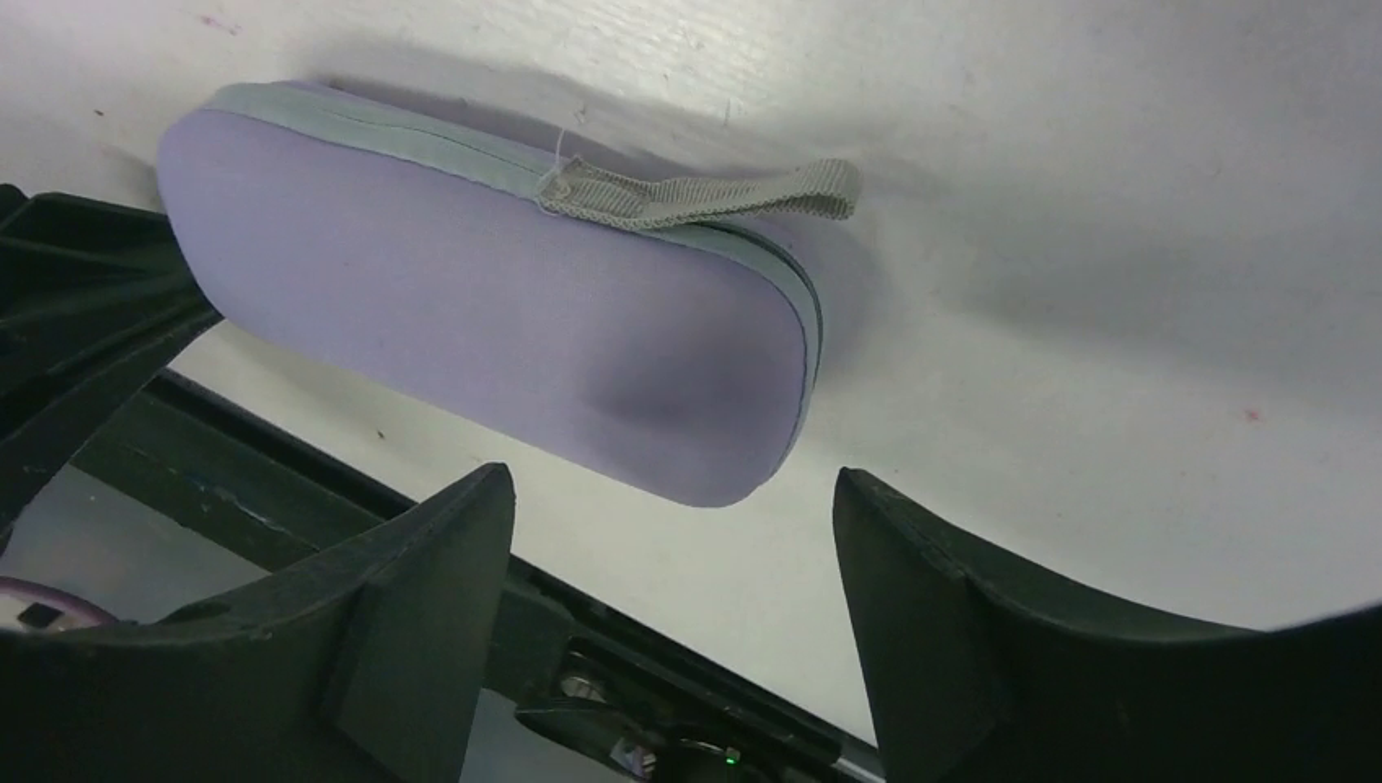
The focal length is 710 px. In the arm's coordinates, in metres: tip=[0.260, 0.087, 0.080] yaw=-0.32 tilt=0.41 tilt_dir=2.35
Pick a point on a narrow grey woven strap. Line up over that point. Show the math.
Narrow grey woven strap: pixel (582, 191)
Spot straight below the gripper: (690, 442)
Error right in the image ≈ -0.034 m
Error up in the image ≈ 0.045 m
Image right, in the arm's axes = (cos(yaw), sin(yaw)) = (cos(-0.32), sin(-0.32)) = (0.949, -0.315)
Image up, in the arm's axes = (-sin(yaw), cos(yaw)) = (0.315, 0.949)
Move = error right · image right + error up · image up = -0.034 · (0.949, -0.315) + 0.045 · (0.315, 0.949) = (-0.018, 0.053) m
New position = tip + move = (0.260, 0.087) + (-0.018, 0.053) = (0.242, 0.140) m
Length of the move = √((-0.018)² + 0.053²) = 0.056 m
Lined up before moving (within 0.02 m)? 0.056 ≥ 0.02, so no
